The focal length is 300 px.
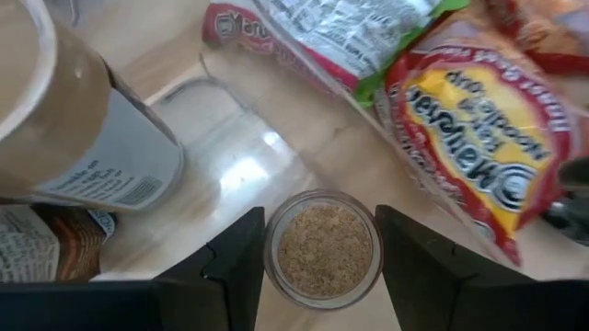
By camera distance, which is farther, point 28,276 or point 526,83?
point 526,83

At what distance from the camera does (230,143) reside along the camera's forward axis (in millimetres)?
188

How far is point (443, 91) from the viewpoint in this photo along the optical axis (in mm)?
159

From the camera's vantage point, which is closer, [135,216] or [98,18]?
[135,216]

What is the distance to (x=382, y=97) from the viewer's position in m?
0.177

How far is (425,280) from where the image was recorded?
0.071m

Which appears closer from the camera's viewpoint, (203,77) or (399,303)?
(399,303)

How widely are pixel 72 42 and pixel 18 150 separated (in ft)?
0.102

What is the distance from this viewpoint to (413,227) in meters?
0.086

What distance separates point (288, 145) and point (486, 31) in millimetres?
135

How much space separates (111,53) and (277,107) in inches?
4.59

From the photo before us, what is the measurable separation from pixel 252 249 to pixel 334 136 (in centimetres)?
12.7

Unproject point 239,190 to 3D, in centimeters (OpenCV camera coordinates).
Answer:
(-3.5, 1.4, 18.2)

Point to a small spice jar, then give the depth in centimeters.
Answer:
(323, 248), 9.4 centimeters

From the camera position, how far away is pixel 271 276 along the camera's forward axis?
0.307 feet

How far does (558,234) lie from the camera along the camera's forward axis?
7.40 inches

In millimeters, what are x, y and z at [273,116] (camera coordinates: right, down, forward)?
(-15, -34, 194)

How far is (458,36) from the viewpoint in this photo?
17.0cm
